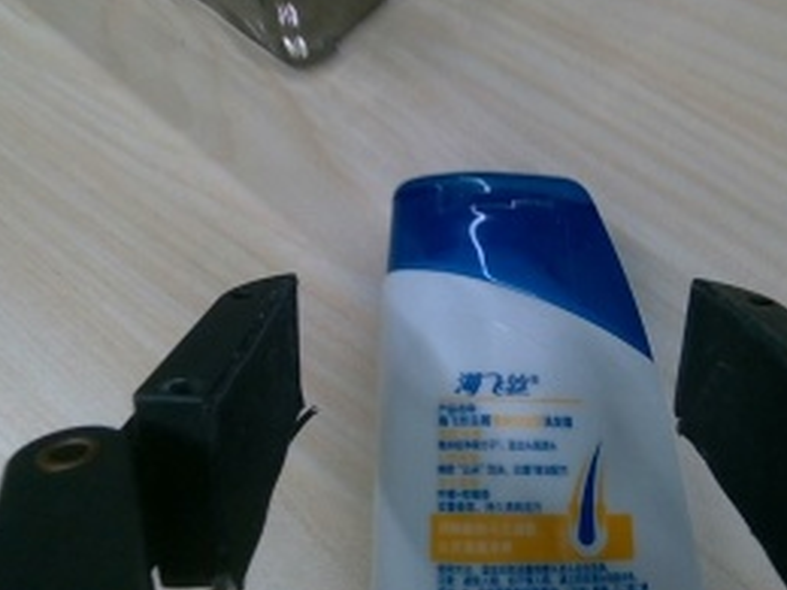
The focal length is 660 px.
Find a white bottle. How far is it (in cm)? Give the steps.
Position in the image: (537, 543)
Edge pixels: (382, 403), (664, 403)
Apparent size = 664 - 382 = 282 px
True size: about 4.8 cm
Distance = focal length * true size / apparent size = 660 * 4.8 / 282 = 11.2 cm
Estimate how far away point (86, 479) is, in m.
0.061
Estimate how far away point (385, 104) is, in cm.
17.3
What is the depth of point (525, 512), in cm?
10.6
